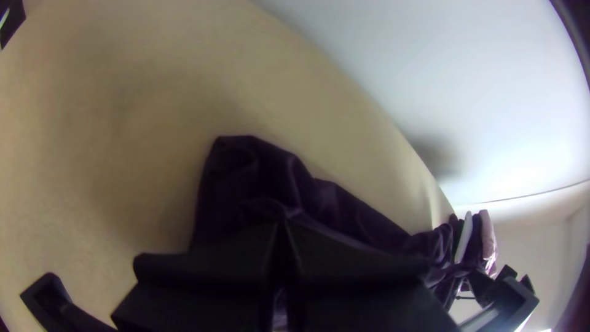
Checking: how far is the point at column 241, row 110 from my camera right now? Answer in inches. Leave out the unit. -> 7
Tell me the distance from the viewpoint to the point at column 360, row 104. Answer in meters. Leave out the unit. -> 0.28
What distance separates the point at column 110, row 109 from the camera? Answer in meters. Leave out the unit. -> 0.11
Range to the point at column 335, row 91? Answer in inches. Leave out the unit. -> 10
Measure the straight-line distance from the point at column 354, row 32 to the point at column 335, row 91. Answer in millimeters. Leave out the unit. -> 162
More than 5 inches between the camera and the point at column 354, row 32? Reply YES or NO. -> YES.
